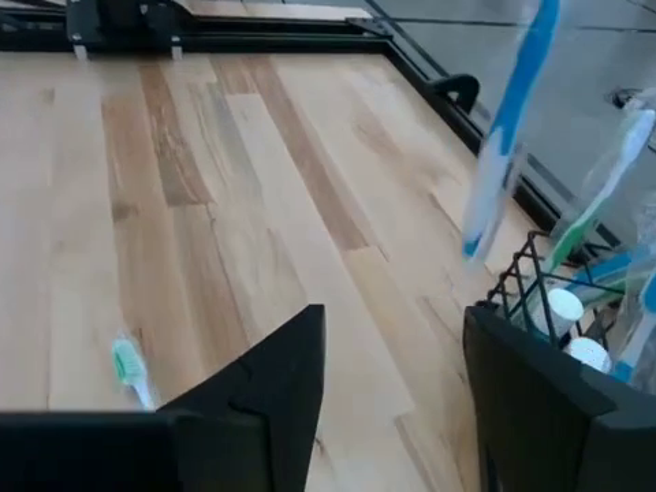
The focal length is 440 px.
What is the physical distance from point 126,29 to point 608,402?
63.7 centimetres

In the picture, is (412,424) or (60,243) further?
(60,243)

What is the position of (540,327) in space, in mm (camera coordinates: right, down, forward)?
(128, 49, 260)

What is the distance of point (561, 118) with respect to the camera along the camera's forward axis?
257.5cm

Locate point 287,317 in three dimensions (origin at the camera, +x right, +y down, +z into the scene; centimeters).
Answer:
(-3.0, 5.4, 33.9)

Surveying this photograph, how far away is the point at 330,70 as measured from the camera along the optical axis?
2.059 feet

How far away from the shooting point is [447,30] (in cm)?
321.0

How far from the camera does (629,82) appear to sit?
3.157m

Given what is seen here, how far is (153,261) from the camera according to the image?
355mm

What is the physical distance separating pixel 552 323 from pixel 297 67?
50.3 centimetres

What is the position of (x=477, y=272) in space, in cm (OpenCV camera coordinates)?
(13.8, 2.5, 40.1)

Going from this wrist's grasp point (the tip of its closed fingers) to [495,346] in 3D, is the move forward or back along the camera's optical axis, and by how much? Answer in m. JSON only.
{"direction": "back", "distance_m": 0.027}

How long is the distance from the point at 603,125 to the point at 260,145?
2827 mm

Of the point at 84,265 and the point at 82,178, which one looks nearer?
the point at 84,265

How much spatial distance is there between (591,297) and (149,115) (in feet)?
1.478

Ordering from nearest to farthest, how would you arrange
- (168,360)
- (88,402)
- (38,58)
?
(88,402) < (168,360) < (38,58)

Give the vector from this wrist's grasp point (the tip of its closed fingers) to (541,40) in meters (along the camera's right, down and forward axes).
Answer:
(0.069, -0.101, 0.064)

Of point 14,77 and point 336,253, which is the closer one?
point 336,253

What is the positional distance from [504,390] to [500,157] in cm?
14.3

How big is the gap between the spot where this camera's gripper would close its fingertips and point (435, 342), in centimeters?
25.1

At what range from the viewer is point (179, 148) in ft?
1.493

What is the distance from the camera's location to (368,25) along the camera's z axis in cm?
71.2

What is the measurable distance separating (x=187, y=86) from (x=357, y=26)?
312 mm

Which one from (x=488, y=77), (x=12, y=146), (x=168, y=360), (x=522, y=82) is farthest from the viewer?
(x=488, y=77)

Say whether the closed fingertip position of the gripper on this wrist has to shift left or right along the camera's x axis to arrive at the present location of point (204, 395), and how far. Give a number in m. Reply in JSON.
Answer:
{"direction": "left", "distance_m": 0.035}

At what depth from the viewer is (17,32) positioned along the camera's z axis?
51.7cm

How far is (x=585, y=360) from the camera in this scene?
0.227 m
